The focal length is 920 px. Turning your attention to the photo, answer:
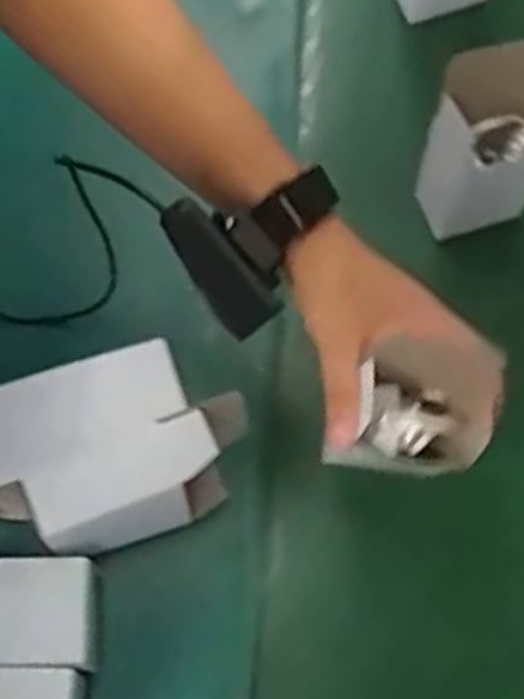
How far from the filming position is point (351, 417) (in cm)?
46.4

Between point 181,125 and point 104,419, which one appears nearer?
point 181,125

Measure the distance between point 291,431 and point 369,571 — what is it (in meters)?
0.10

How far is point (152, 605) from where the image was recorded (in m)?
0.58

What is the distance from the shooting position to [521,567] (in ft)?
1.89

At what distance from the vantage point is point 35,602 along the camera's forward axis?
54.3 cm

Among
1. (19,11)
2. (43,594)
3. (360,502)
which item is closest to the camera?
(19,11)

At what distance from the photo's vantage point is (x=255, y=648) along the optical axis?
570 mm

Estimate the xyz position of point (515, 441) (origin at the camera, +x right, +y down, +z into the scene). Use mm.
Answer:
(162, 59, 591)

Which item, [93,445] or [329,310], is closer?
[329,310]

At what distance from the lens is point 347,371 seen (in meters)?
0.46

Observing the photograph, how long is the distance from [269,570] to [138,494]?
0.353ft

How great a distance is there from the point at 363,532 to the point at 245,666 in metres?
0.12

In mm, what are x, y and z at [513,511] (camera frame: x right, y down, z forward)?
(161, 104, 583)

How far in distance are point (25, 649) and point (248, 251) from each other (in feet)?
0.89

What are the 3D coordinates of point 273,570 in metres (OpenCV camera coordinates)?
(0.007, 0.144, 0.590)

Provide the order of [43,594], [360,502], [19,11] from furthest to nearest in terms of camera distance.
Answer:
1. [360,502]
2. [43,594]
3. [19,11]

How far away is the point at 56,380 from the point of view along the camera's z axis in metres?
0.59

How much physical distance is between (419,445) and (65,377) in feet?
0.79

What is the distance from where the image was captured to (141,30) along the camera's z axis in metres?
0.45

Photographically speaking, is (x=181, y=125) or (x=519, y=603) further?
(x=519, y=603)

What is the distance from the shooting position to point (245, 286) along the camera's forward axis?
460 mm

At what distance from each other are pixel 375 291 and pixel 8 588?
11.13 inches
